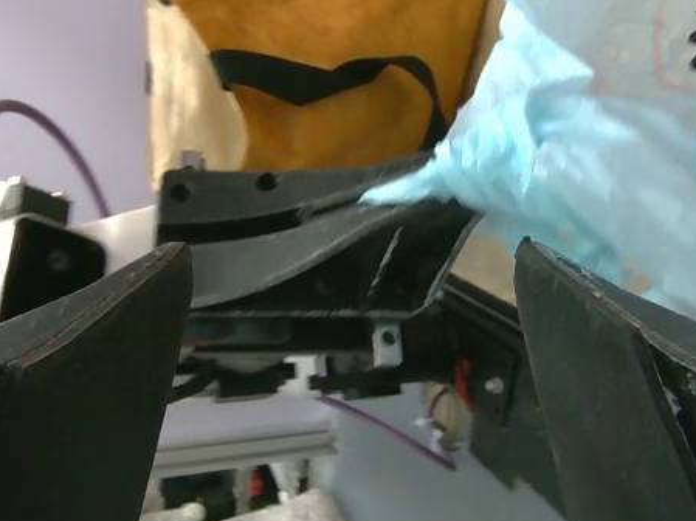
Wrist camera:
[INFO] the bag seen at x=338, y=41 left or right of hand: left
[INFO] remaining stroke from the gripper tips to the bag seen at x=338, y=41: 0.31 m
